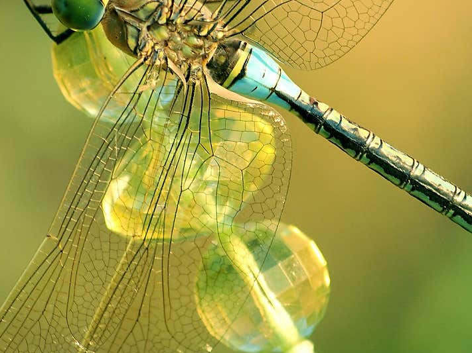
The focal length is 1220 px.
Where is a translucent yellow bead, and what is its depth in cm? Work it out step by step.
Pixel: (271, 288)
Edge pixels: (204, 323), (322, 256)
Span in the image = sqrt((322 - 204)^2 + (323 - 256)^2) = 136 px
Physical span: about 1.6 cm
Depth = focal length * physical span / span in the image = 1220 * 1.6 / 136 = 14.4 cm
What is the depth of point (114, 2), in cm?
14.6
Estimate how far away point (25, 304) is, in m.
0.139
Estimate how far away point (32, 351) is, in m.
0.139
